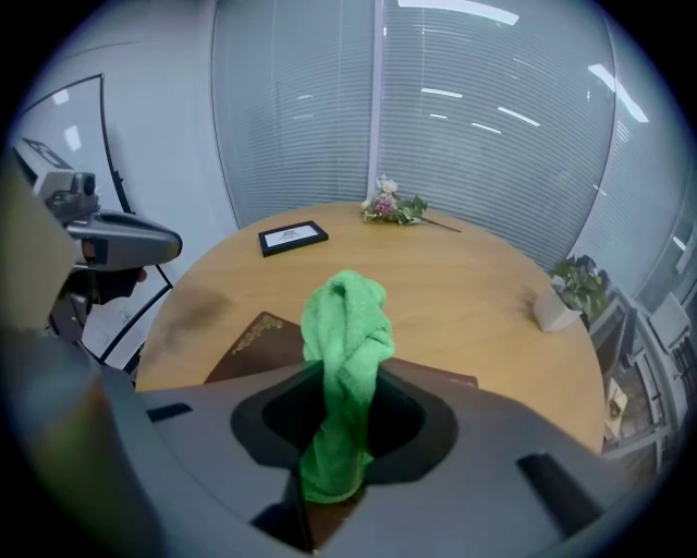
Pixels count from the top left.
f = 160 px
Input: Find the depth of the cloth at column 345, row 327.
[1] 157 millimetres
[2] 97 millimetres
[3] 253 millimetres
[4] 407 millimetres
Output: 2
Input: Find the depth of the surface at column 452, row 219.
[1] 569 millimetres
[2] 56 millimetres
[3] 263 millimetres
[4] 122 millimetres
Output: 1
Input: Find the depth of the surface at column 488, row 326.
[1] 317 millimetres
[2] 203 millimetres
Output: 2
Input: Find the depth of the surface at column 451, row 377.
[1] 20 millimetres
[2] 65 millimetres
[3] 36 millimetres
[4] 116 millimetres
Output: 4
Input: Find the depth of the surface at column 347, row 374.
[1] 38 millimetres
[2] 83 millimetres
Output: 2
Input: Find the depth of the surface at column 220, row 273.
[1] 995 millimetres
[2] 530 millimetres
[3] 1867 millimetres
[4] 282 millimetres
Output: 4
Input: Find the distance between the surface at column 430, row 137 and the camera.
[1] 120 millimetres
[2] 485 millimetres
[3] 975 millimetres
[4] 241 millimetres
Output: 2
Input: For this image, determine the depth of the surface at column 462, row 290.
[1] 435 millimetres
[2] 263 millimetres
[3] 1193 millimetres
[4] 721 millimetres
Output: 2
